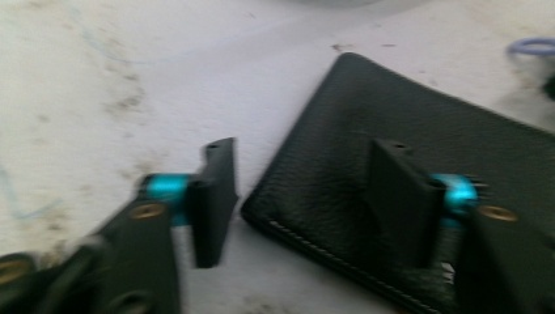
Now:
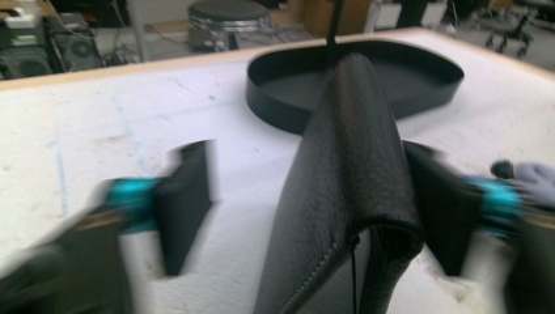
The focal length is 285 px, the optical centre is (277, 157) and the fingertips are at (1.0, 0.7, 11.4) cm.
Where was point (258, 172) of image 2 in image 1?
[259, 43]
